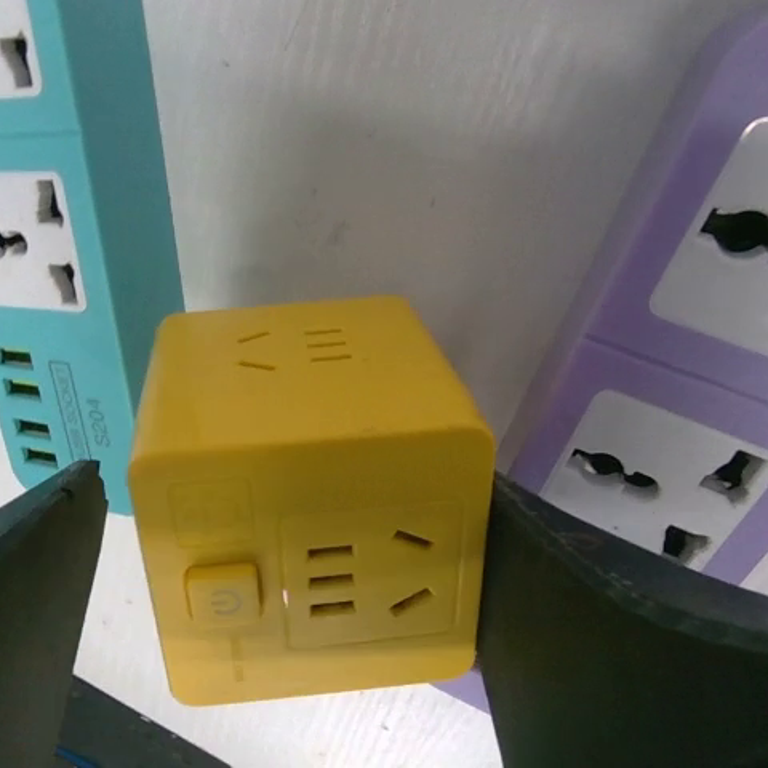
Suppose the yellow cube plug stays put and the light blue power strip gets nudged toward it. Seen from the camera, does the light blue power strip slide right or left?
Right
With y measured downward from the top of the image, whose center has the lower y number, the yellow cube plug or the light blue power strip?
The light blue power strip
If this photo were printed on thin paper and held up to a light, would the yellow cube plug look to the left or right of the light blue power strip when seen from the back?
Left
